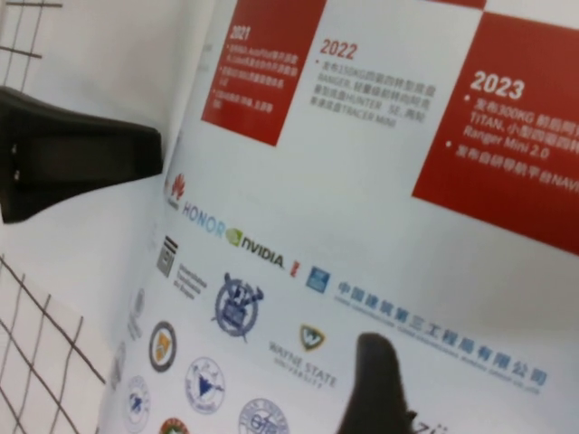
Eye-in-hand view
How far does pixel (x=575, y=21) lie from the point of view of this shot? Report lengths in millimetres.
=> 123 millimetres.
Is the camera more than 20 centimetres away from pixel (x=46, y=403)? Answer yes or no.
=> yes
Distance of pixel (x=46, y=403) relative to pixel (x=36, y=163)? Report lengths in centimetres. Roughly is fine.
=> Approximately 15 centimetres.
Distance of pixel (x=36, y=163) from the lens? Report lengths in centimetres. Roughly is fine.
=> 25 centimetres.
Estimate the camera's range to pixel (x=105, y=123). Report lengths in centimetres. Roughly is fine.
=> Approximately 24 centimetres.
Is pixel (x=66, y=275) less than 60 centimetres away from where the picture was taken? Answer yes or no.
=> yes
